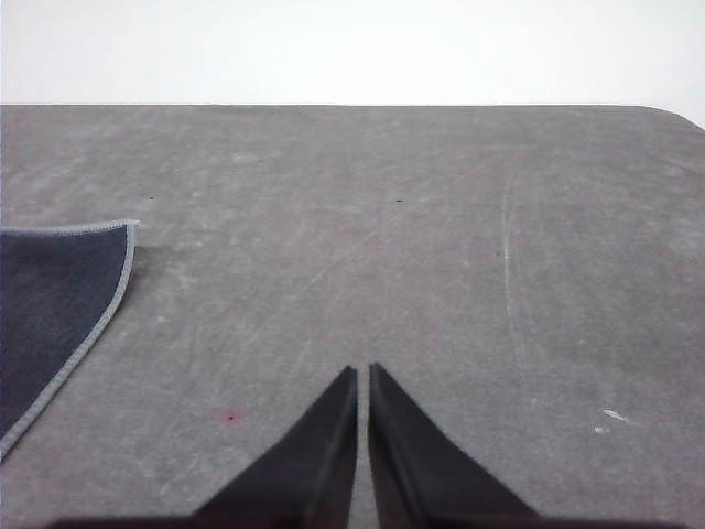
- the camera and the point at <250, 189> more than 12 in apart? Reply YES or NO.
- YES
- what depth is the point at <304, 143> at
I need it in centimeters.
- 57.6 cm
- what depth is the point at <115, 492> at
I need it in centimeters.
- 22.0 cm
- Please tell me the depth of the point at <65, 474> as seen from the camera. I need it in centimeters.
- 22.7 cm
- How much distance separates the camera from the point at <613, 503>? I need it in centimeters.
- 21.6 cm
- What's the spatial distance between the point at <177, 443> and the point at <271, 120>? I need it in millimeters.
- 489 mm
